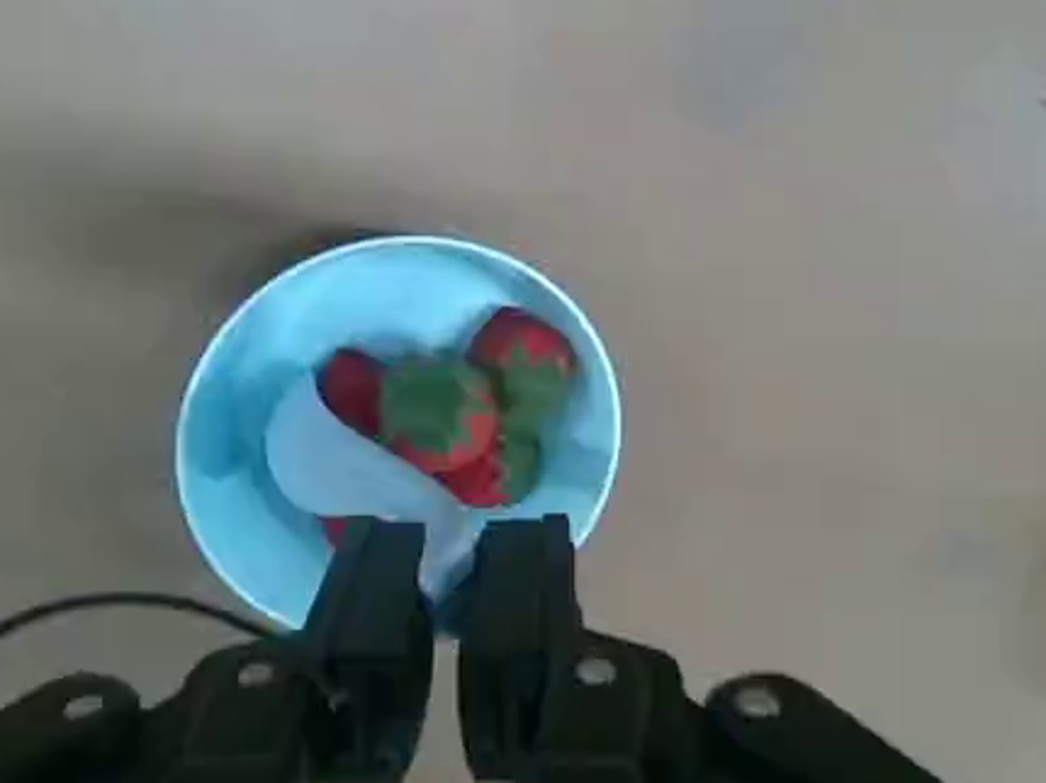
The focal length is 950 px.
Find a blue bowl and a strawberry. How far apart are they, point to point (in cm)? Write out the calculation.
Blue bowl: at (390, 295), depth ≈ 27.8 cm
Strawberry: at (439, 400), depth ≈ 25.9 cm
Difference in the image plane ≈ 3.2 cm
Depth difference = 27.8 − 25.9 = 1.9 cm
Straight-line distance = √(difference in the image plane² + depth difference²) = √(3.2² + 1.9²) = 3.7 cm
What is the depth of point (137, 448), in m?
0.282
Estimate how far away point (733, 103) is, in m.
0.303
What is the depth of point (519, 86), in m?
0.285
